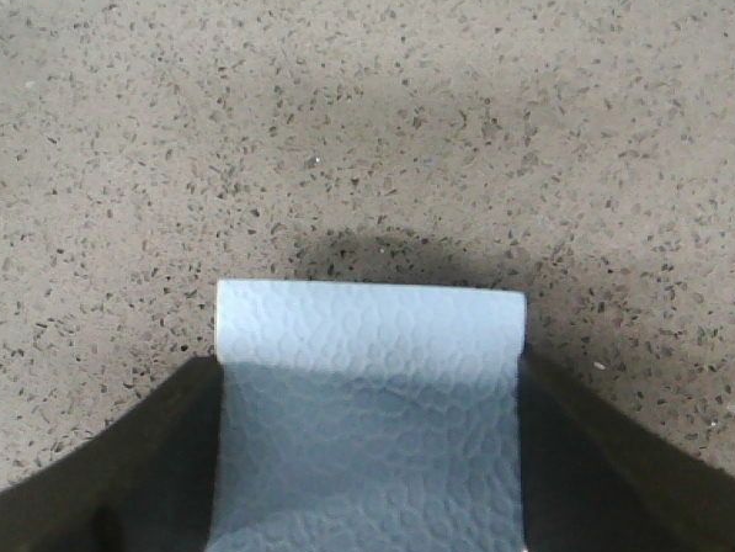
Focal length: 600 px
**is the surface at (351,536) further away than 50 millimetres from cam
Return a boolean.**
true

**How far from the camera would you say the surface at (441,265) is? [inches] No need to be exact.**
The camera is 7 inches from the surface at (441,265).

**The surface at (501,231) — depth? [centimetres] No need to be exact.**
The surface at (501,231) sits about 18 centimetres away.

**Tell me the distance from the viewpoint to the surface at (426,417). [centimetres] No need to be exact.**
Maybe 11 centimetres.

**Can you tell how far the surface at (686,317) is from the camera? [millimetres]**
Maybe 173 millimetres.

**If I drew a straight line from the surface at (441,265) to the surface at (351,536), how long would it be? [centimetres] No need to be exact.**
About 9 centimetres, straight-line.

